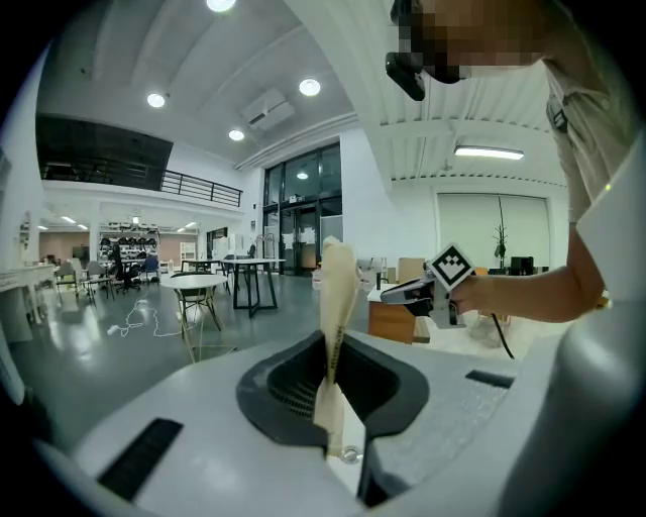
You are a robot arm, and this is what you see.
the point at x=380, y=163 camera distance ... 8 feet
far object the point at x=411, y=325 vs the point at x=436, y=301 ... the point at x=411, y=325
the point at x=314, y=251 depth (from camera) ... 17 feet
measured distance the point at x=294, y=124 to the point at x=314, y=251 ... 16 feet
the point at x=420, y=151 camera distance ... 7 feet
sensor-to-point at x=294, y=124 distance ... 15 feet
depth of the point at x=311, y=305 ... 8 feet
